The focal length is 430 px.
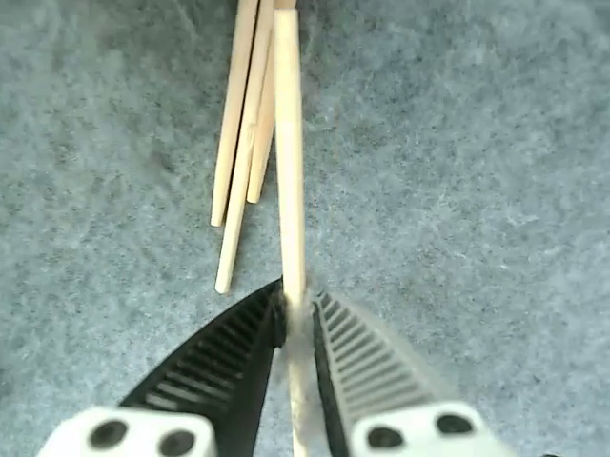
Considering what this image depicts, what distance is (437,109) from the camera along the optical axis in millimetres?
142

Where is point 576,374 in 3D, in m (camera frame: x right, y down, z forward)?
(0.115, 0.062, 0.182)

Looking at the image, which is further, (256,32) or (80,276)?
(80,276)

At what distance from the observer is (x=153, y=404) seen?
0.08 m

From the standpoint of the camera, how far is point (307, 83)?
5.60 inches

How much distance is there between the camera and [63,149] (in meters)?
0.16

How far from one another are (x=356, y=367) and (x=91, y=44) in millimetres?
132

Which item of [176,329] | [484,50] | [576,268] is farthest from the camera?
[176,329]

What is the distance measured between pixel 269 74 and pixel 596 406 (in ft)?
0.64

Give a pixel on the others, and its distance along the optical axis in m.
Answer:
[238, 142], 0.150 m

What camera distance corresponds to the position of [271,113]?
0.474 feet

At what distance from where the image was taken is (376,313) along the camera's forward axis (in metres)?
0.18

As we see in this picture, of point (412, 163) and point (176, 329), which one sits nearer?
point (412, 163)

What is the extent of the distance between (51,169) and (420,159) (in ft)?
0.45

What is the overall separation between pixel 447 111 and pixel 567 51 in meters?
0.04

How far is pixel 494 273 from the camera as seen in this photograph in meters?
0.17

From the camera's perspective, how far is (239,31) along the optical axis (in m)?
0.14

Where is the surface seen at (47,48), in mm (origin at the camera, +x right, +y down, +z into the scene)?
(-86, -60, 144)
